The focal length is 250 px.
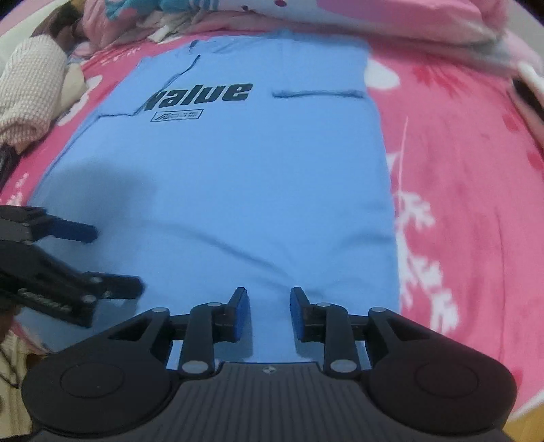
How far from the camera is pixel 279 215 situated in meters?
0.193

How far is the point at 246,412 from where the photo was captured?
0.133 feet

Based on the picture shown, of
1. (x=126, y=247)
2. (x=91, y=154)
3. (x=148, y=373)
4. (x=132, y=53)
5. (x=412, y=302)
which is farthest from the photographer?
(x=132, y=53)

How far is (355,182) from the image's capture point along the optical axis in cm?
19.7

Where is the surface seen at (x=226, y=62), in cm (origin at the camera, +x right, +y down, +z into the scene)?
(-6.0, -24.5, 30.4)

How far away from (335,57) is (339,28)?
102 mm

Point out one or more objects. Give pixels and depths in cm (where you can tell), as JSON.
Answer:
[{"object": "T-shirt", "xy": [255, 169], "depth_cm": 21.5}, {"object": "pink bedsheet", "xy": [458, 169], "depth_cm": 19.0}, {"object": "knitted beige garment", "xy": [30, 91]}]

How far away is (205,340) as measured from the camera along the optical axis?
70 millimetres

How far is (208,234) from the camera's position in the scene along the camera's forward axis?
0.195m

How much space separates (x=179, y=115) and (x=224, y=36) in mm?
244

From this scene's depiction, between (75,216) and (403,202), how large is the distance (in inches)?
12.92

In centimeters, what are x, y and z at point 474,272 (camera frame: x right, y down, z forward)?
(16.6, 3.2, 15.4)

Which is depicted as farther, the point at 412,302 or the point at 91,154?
the point at 91,154

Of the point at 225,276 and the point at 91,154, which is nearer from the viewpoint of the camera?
the point at 225,276

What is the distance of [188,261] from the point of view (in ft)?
0.615

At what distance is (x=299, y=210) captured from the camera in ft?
0.633

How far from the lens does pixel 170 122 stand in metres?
0.262

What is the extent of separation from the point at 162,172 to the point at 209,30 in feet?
1.273
